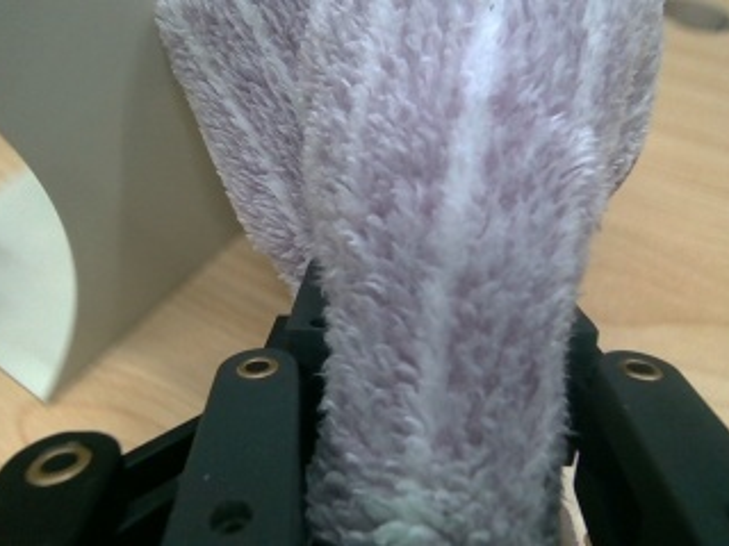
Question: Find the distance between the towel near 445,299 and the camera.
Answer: 64 millimetres

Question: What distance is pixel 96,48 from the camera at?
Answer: 117 millimetres

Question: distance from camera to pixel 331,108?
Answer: 70 millimetres

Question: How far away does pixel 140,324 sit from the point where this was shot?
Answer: 153 millimetres

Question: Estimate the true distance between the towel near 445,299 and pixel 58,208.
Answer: 107 millimetres

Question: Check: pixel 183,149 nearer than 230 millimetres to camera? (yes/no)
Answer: yes

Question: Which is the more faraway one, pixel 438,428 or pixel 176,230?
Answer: pixel 176,230

